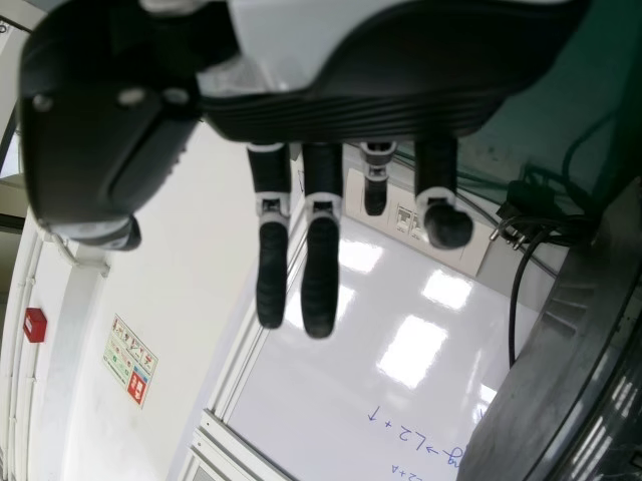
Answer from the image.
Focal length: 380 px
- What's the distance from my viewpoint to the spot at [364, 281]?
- 11.8 cm
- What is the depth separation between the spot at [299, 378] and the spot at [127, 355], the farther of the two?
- 2.9 cm
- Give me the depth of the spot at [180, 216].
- 14.3 cm
